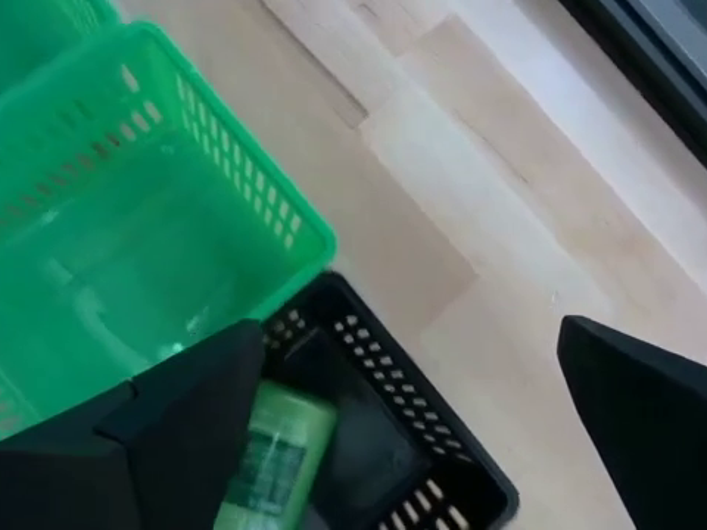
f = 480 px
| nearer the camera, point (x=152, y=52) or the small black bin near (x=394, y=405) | point (x=152, y=52) |
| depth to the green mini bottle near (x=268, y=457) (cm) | 18.8 |
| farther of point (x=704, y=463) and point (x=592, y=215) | point (x=592, y=215) |
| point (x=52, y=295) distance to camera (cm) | 21.2 |
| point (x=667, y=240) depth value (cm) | 24.8 |
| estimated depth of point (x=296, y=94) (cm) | 23.7 |
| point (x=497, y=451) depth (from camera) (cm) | 22.6 |
